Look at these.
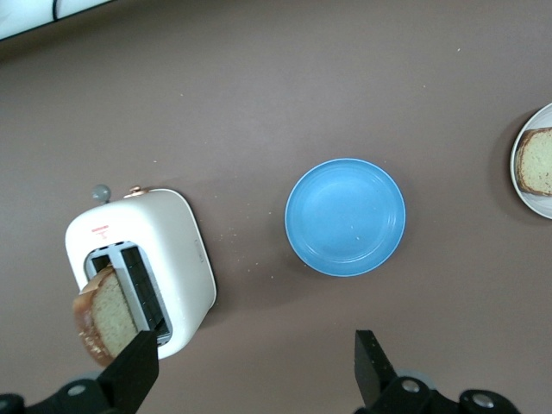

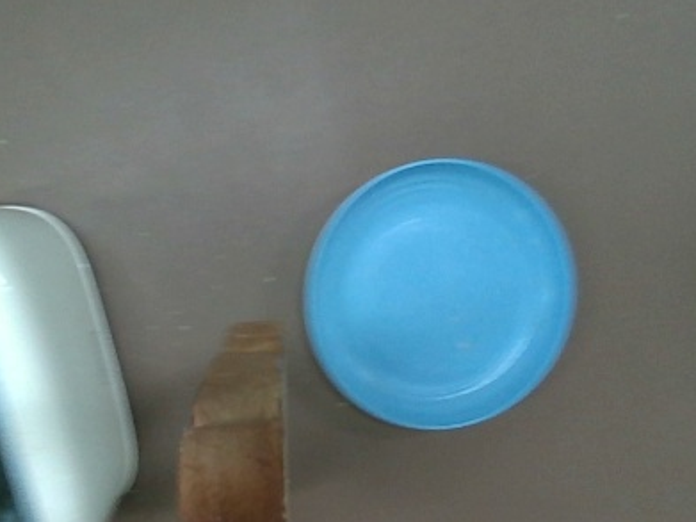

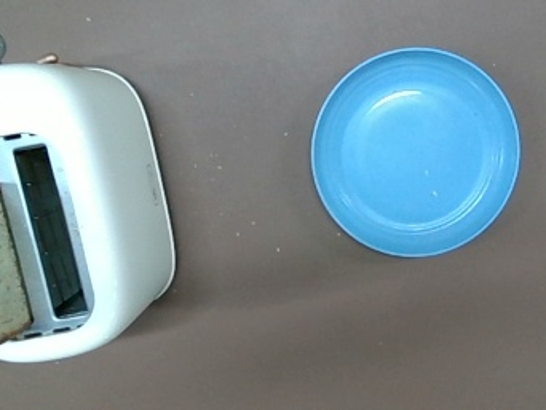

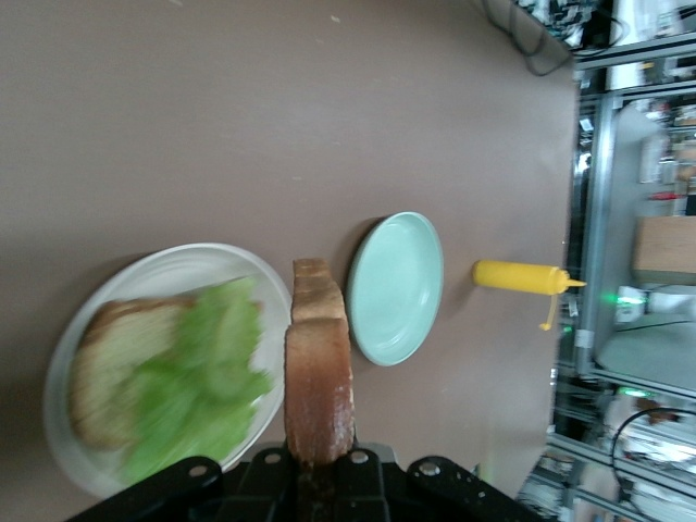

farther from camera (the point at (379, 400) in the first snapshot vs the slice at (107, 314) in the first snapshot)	slice at (107, 314) in the first snapshot
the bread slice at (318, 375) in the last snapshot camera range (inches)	5
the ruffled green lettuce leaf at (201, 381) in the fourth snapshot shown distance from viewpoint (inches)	13
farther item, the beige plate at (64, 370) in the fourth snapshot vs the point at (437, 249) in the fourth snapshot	point at (437, 249) in the fourth snapshot
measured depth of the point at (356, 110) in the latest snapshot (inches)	19
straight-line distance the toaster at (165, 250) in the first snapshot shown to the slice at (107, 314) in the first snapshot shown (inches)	4
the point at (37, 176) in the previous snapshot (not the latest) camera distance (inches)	19
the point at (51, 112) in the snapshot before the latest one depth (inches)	18
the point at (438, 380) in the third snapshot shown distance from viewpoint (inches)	25
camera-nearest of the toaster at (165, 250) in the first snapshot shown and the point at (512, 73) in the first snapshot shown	toaster at (165, 250) in the first snapshot shown
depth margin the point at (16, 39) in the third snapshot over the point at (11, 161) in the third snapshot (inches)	6
